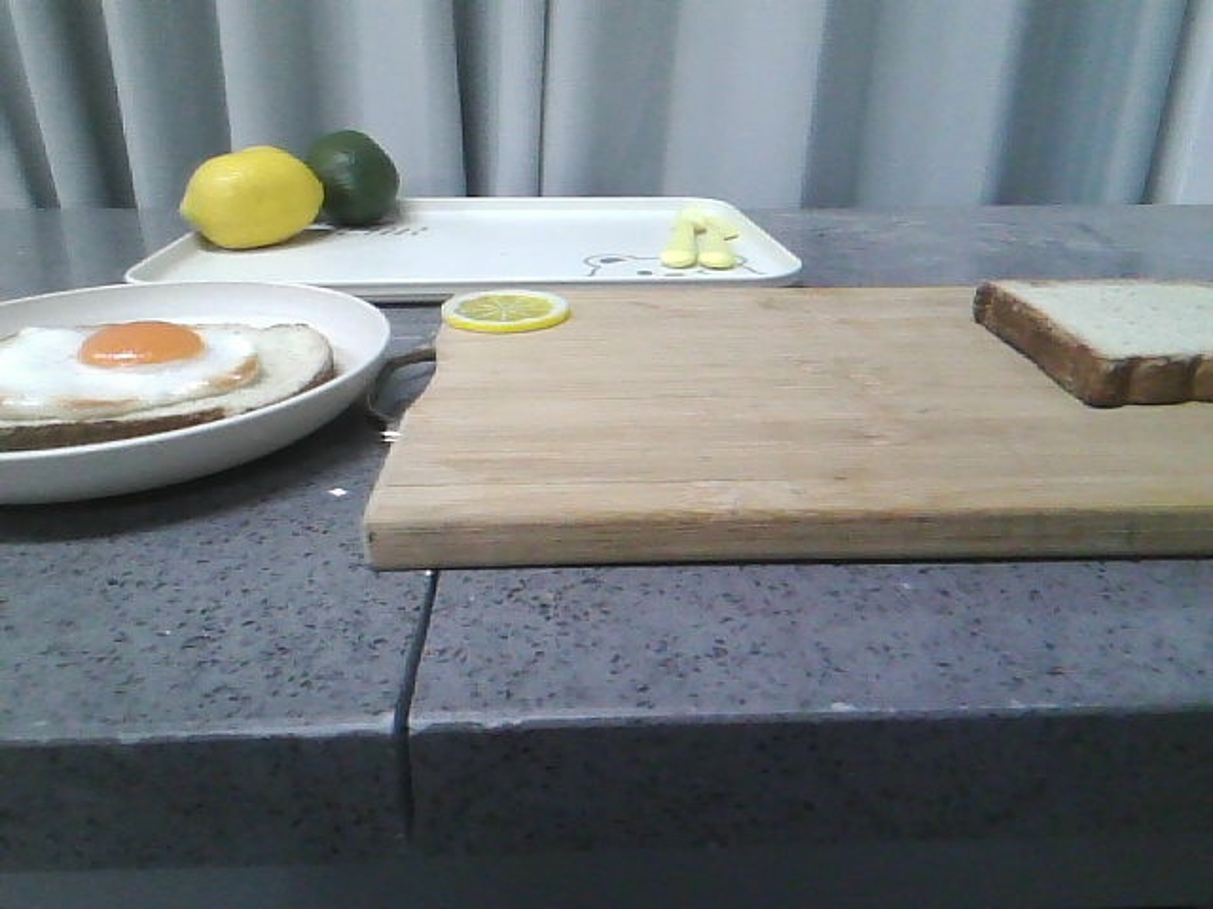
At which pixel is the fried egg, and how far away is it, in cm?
(69, 370), 33.3 cm
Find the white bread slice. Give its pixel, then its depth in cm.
(1102, 360), 32.0 cm
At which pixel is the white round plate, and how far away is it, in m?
(357, 338), 0.394 m
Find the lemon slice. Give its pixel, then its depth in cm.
(546, 311), 41.2 cm
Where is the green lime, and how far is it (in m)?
(361, 182), 0.656 m
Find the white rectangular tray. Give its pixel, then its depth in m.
(664, 254), 0.570 m
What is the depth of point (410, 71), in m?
0.740
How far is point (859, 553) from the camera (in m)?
0.261
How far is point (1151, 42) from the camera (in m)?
0.763
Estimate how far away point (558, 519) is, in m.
0.255
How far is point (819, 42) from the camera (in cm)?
77.1
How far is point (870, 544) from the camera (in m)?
0.260
